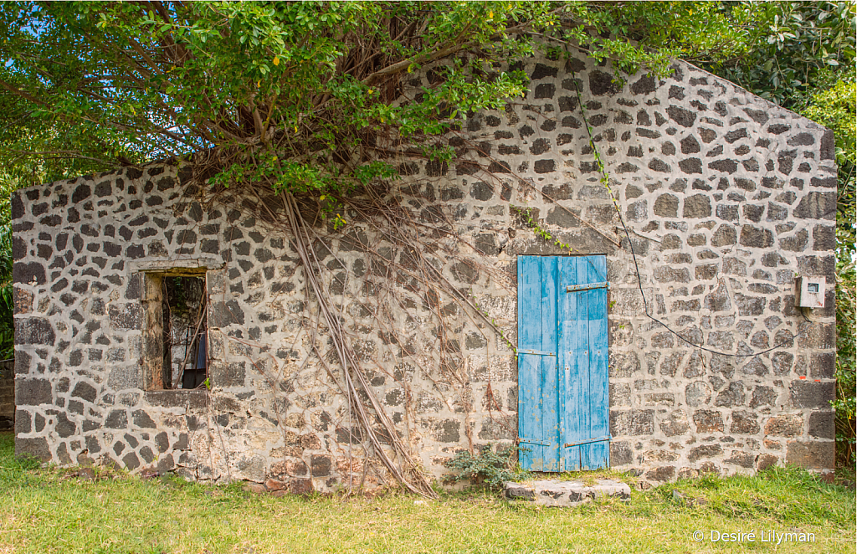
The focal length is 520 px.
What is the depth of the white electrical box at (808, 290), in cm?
465.2
